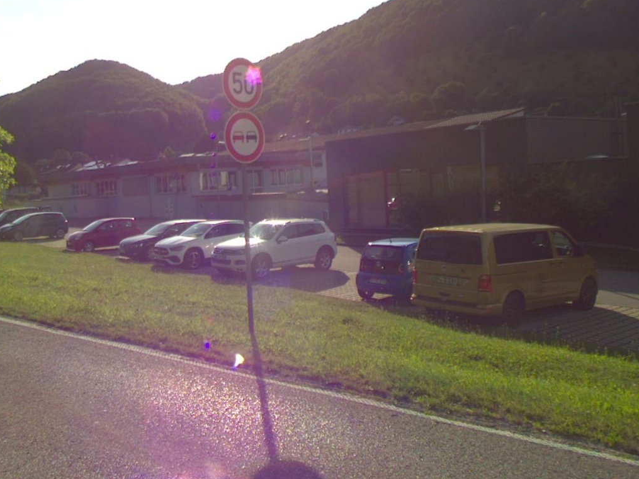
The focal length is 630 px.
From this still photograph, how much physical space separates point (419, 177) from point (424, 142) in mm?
1761

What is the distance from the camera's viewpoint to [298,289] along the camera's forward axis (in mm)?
16913

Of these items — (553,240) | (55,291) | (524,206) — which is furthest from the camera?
(524,206)

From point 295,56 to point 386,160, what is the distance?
24.9 meters

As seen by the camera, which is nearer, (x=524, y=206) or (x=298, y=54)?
(x=298, y=54)

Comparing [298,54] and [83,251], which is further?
[83,251]

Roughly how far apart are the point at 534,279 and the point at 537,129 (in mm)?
15278

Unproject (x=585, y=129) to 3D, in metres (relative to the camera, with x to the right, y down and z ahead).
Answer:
(11.53, -4.79, 30.11)

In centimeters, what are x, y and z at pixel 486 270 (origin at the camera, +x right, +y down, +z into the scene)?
(308, 54, 1279)

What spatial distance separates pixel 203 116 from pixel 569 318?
10.1 metres

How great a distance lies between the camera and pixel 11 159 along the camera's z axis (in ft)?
70.0

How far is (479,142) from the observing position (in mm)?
28046

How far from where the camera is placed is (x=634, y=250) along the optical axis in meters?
24.4

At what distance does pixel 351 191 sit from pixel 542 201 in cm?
1168

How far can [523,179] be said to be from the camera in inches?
960

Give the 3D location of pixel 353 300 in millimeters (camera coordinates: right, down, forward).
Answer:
(728, 1370, 15239)

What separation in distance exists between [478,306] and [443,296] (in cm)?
73

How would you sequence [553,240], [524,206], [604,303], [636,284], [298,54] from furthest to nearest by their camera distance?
[524,206], [636,284], [604,303], [553,240], [298,54]

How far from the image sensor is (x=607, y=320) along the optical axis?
14.2 meters

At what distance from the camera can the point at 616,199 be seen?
23.4 meters

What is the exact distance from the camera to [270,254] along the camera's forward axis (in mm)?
19882

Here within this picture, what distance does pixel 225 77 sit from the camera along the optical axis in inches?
276

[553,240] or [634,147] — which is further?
[634,147]
